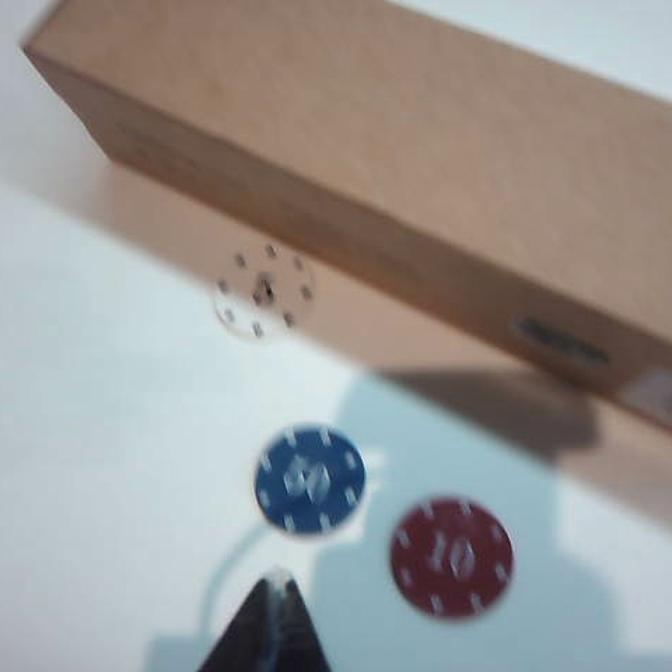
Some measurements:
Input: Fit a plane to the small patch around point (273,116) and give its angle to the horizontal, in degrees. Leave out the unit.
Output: 0
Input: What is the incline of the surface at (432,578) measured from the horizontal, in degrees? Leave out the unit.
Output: 2
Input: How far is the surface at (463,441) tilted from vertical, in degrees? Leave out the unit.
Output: 90
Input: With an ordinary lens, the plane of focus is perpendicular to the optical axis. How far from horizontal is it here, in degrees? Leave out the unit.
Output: 17
